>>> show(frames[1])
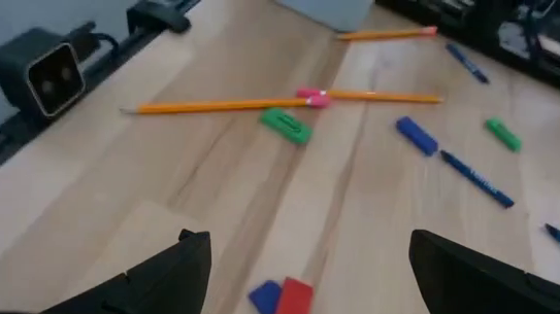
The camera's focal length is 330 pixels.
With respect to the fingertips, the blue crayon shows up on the right side of the frame.
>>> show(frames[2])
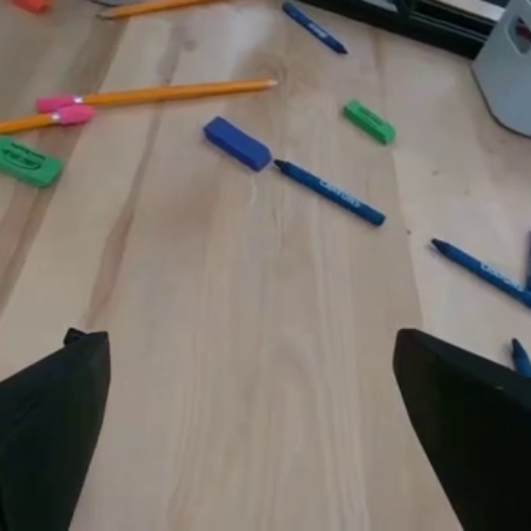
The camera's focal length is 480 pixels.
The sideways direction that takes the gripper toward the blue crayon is right.
